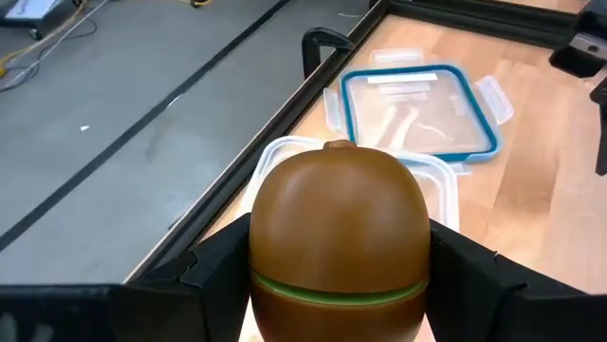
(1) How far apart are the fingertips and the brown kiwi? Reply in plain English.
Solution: Straight-line range from the fingertips to the brown kiwi: 3.6 cm.
